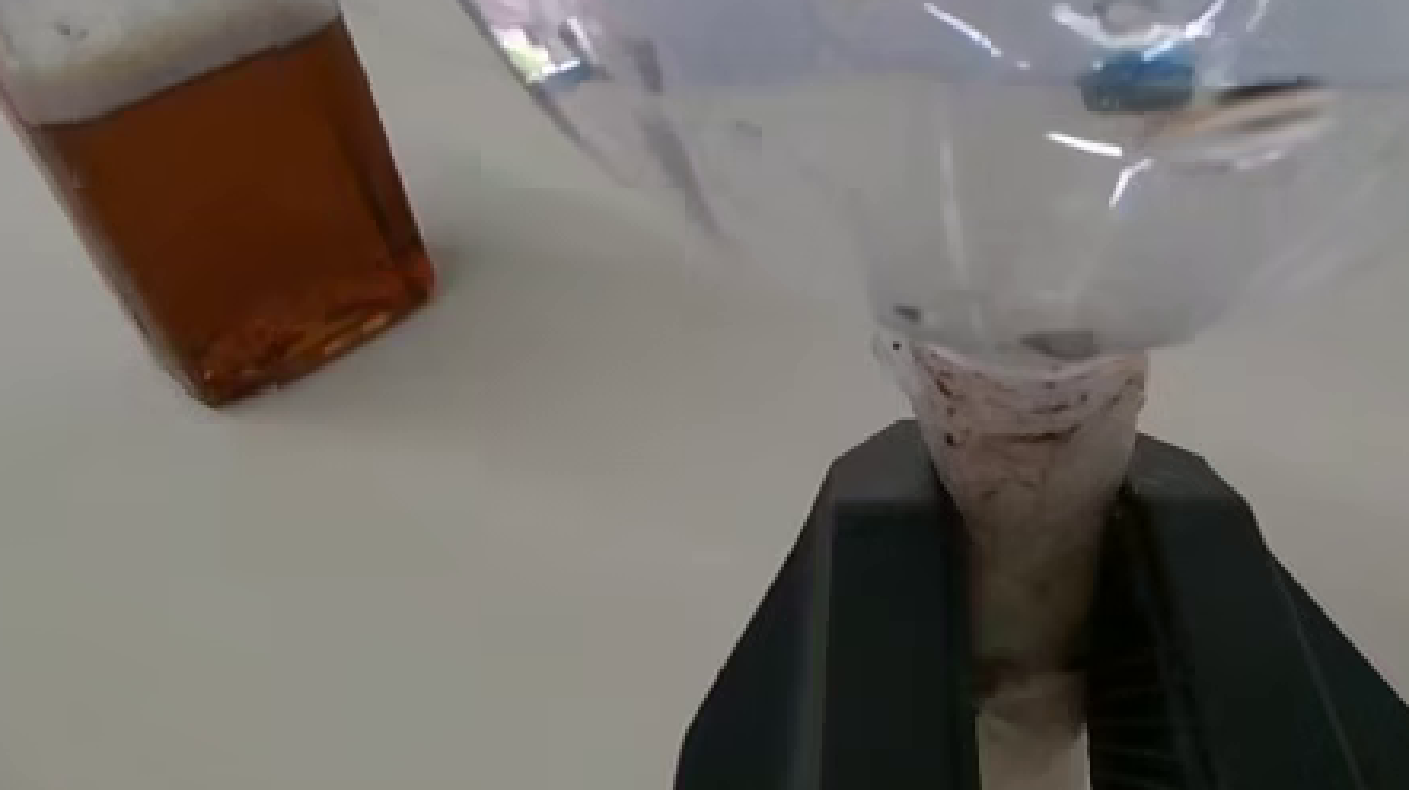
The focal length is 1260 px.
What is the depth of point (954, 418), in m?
0.071
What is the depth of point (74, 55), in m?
0.218
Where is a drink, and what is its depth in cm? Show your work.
Position in the image: (234, 199)
Edges: (188, 80), (292, 378)
Size in pixels = √((292 - 188)² + (378 - 80)²) = 316 px
Actual size ≈ 6.1 cm
Distance from the camera = focal length × actual size / size in pixels = 1260 × 6.1 / 316 = 24.3 cm
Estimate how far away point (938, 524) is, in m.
0.074
